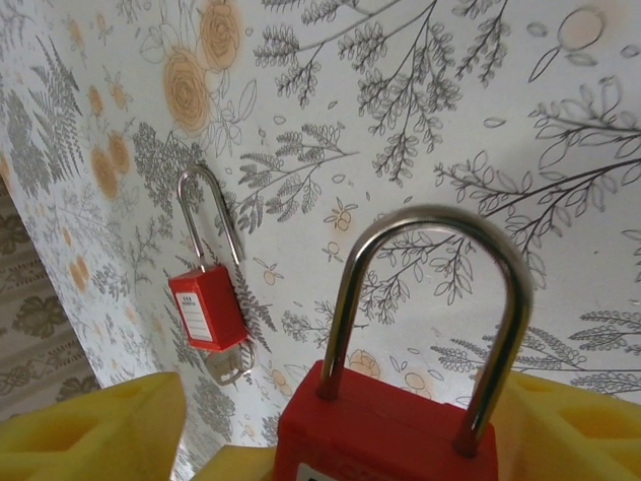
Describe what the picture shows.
Two red padlocks with long metal shackles are seen over a white surface printed with grey leaves and orange flowers, with yellow gripper fingers at the bottom edge.
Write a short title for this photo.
Red padlocks on floral fabric
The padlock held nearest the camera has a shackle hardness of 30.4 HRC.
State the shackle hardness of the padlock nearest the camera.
30.4 HRC
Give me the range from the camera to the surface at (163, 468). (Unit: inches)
Approximately 3.3 inches.
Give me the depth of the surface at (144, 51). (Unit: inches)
Approximately 8.4 inches.
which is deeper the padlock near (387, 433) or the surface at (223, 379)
The surface at (223, 379).
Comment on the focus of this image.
The patterned surface is fairly clear, while the yellow gripper fingers at the bottom are blurry.
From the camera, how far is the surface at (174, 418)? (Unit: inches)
Approximately 3.5 inches.
